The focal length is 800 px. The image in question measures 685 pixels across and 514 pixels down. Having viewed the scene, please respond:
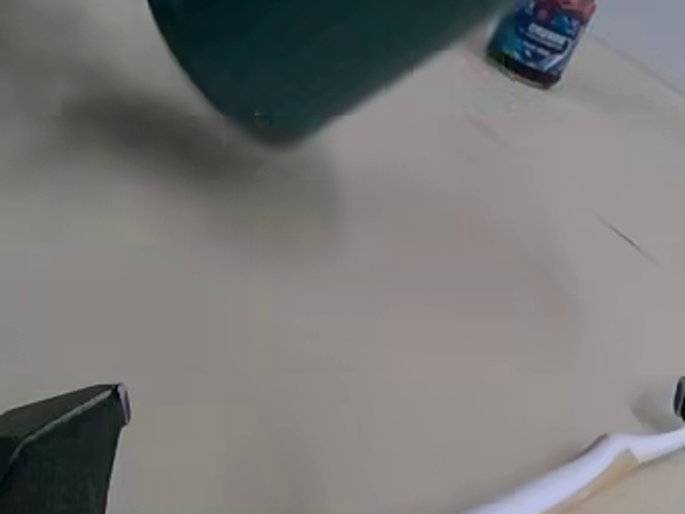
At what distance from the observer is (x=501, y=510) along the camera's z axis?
17.4cm

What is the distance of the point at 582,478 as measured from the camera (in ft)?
0.633

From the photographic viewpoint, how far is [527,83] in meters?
0.565

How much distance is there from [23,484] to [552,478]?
5.73 inches

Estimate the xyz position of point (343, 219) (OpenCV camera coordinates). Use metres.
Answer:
(0.000, -0.013, 0.292)

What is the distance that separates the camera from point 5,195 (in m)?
0.235

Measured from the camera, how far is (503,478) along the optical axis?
0.666 feet

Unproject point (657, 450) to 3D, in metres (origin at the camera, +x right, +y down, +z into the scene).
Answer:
(0.090, 0.055, 0.222)

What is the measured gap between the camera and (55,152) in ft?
0.861

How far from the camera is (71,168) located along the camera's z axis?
25.7 centimetres

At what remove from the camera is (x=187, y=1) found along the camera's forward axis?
0.239 meters

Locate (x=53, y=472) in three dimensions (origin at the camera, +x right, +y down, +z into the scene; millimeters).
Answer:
(-29, 22, 80)

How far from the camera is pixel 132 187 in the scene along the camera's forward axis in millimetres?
261
